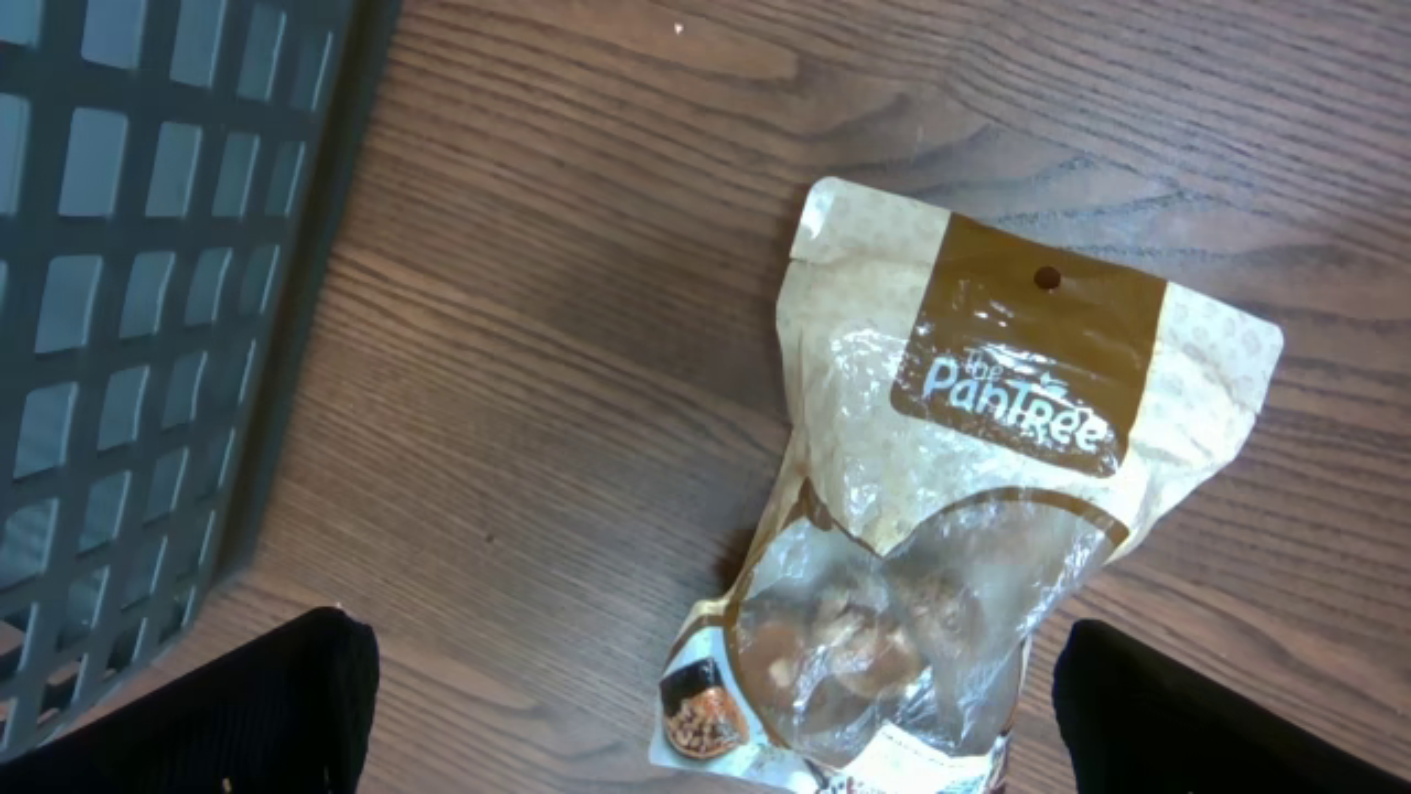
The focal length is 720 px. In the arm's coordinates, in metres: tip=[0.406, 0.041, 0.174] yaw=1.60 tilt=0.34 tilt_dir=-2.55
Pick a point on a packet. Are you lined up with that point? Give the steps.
Packet: pixel (1026, 387)
Going straight down, the gripper lands at: (790, 415)
Offset right in the image ≈ 0.071 m
Offset up in the image ≈ 0.017 m
Image right, in the arm's axes = (cos(yaw), sin(yaw)) = (cos(1.60), sin(1.60)) = (-0.029, 1.000)
Image up, in the arm's axes = (-sin(yaw), cos(yaw)) = (-1.000, -0.029)
Move = offset right × image right + offset up × image up = 0.071 × (-0.029, 1.000) + 0.017 × (-1.000, -0.029) = (-0.019, 0.071) m
New position = tip + move = (0.406, 0.041) + (-0.019, 0.071) = (0.387, 0.112) m
Distance to move = √((-0.019)² + 0.071²) = 0.073 m
Lined up (within 0.02 m)? 0.073 ≥ 0.02, so no
